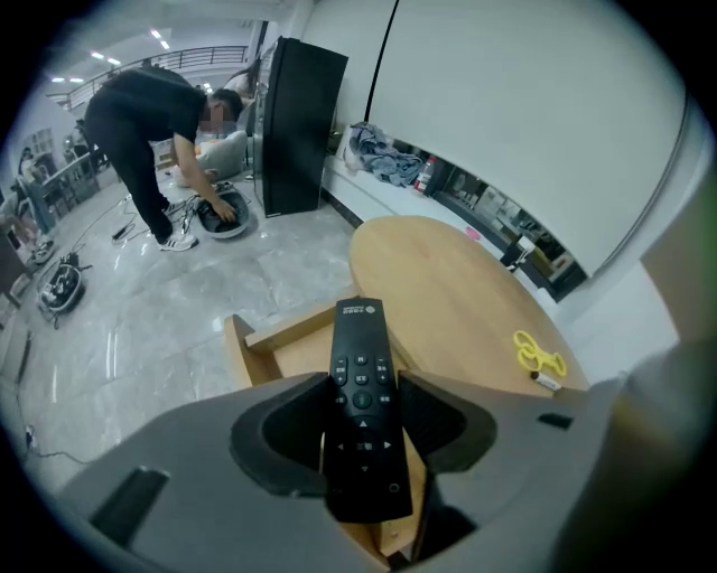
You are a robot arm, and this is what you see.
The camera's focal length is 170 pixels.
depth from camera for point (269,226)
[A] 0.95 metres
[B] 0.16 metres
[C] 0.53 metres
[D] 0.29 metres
A
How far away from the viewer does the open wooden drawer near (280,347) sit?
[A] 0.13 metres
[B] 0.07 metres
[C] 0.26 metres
C
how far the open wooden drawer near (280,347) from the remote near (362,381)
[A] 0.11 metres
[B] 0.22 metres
B
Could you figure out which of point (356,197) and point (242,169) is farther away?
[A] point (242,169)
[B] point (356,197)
A
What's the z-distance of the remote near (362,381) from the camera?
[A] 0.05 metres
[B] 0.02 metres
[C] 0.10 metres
C
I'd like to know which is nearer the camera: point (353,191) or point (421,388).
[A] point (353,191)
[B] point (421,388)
B
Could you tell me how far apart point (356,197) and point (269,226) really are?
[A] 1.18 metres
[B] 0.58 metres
B
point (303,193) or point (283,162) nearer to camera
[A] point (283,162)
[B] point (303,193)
A
